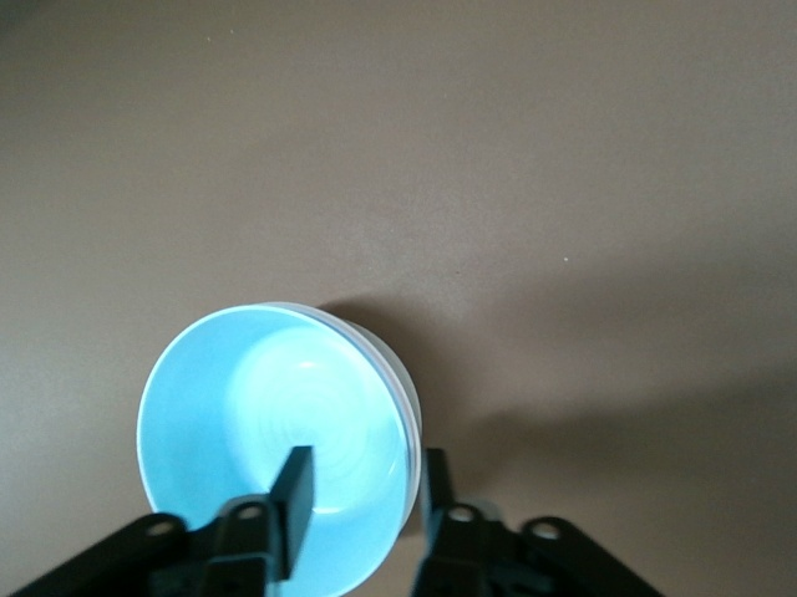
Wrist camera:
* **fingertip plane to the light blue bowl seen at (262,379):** 7 centimetres.
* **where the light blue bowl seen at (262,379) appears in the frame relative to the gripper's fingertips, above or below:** Above.
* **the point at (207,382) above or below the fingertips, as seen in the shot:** Above.
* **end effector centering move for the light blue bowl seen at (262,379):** Left 6 centimetres, then up 1 centimetre.
